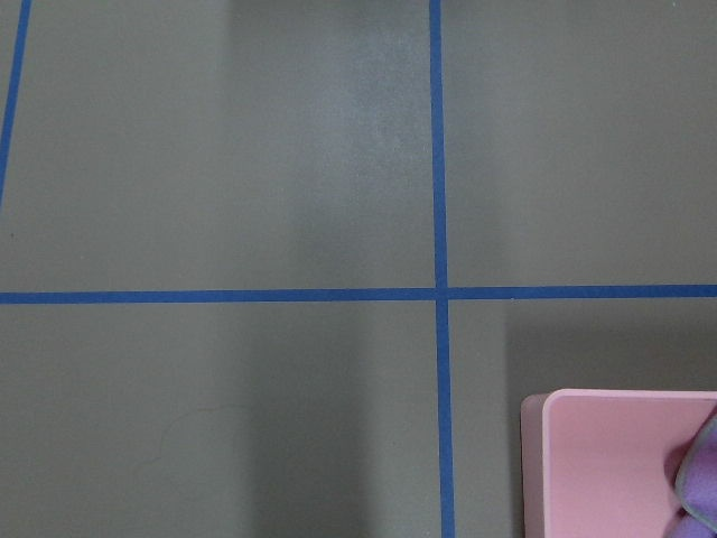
Are the camera and the point at <35, 283> separated by more than 22 centimetres? Answer: yes
Q: distance between the point at <587, 323> and the point at <461, 77>? Answer in a sentence. Answer: The Euclidean distance from the point at <587, 323> to the point at <461, 77> measures 23.6 centimetres.
What's the z-distance of the point at <191, 313> from the camera? Answer in a sentence. Answer: The camera sees the point at <191, 313> at a depth of 43.9 centimetres.
Between the point at <325, 232> and the point at <688, 339>, what's the distance? Answer in a sentence. Answer: Measured point to point, the point at <325, 232> and the point at <688, 339> are 30.2 centimetres apart.
